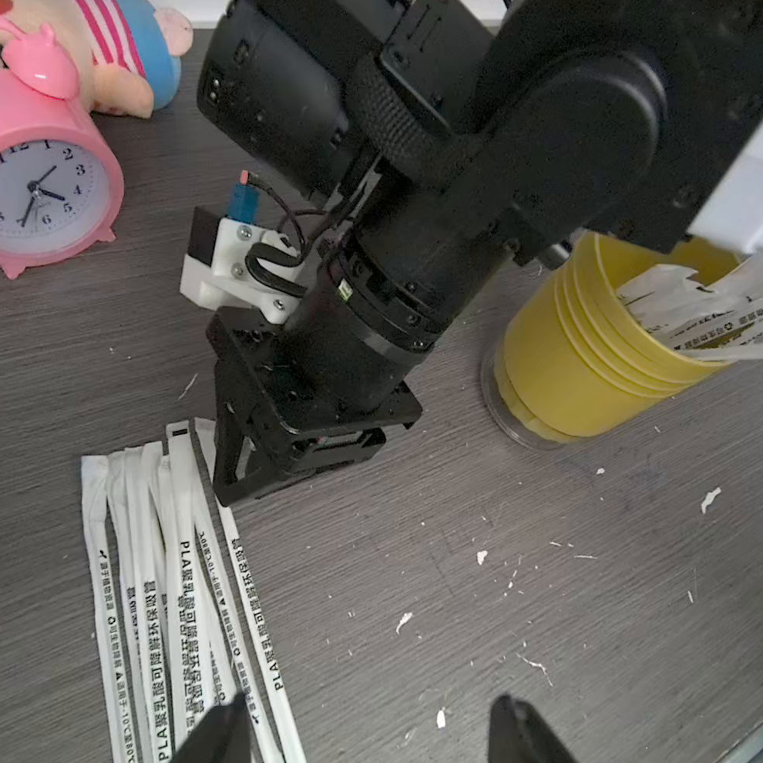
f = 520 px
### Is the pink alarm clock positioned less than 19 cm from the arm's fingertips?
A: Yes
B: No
B

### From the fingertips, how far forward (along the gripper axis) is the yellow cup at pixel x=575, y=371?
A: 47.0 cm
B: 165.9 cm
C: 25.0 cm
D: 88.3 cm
C

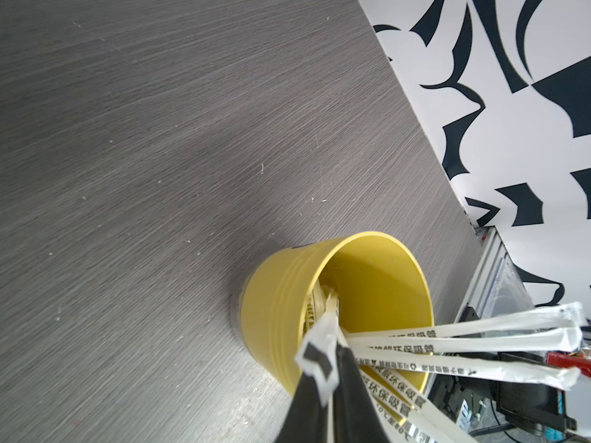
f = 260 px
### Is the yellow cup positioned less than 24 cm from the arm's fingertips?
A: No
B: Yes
B

